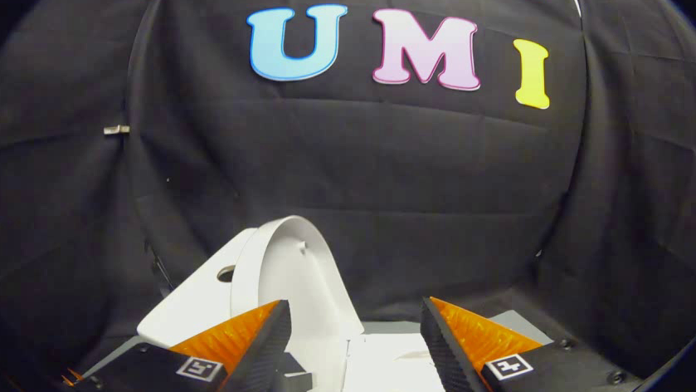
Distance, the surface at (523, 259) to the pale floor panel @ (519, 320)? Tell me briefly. ~13.2 in
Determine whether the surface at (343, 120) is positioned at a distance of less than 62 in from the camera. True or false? True.
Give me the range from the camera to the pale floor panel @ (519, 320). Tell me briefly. Depth: 36.7 in.
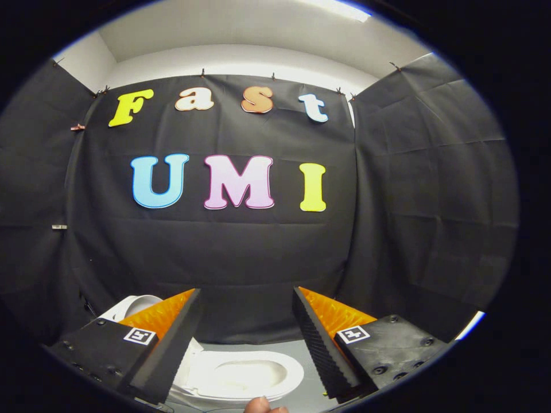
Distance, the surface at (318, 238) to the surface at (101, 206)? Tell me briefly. ~47.8 in
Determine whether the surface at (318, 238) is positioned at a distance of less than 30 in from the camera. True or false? False.
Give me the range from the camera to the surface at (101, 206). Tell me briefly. Depth: 26.5 in.
